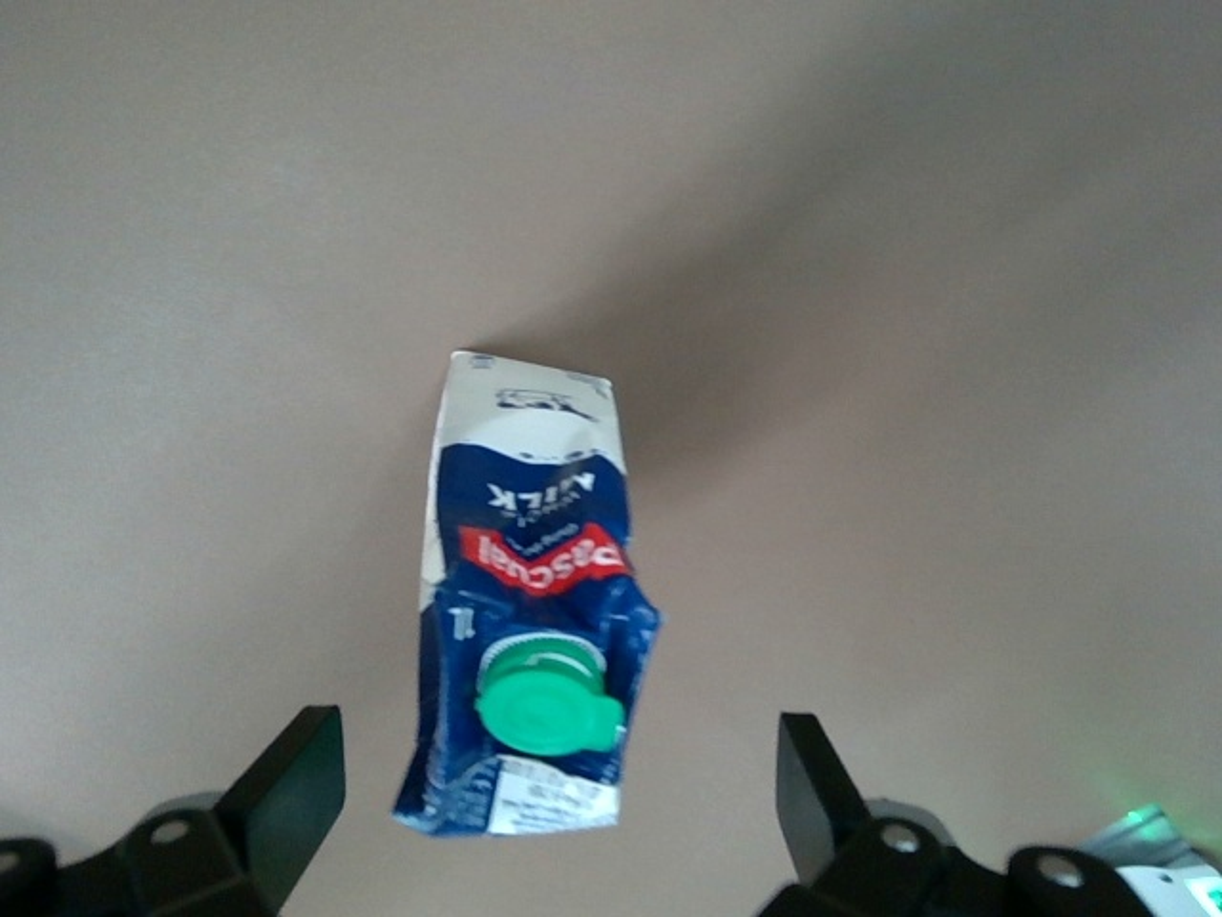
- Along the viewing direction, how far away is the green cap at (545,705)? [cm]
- 17.8 centimeters
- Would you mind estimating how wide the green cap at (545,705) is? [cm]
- 3.0 centimeters
